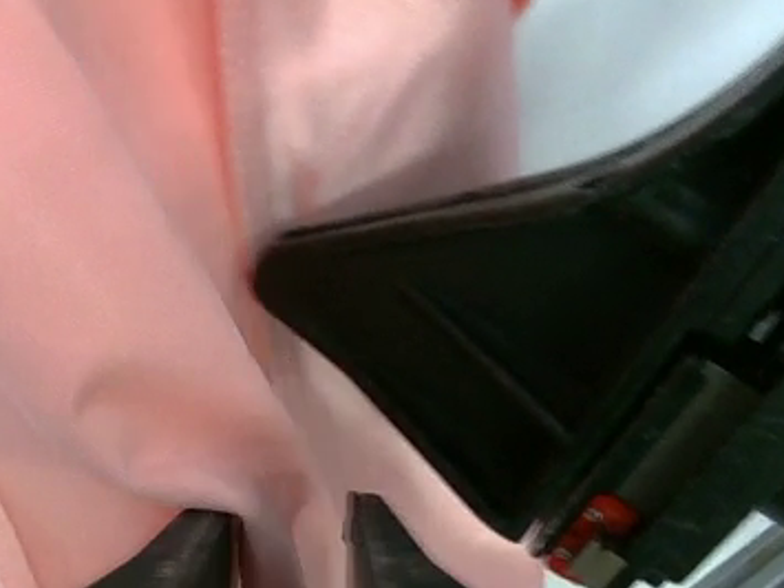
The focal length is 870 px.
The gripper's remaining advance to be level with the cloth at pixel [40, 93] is five centimetres.
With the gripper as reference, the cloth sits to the left.
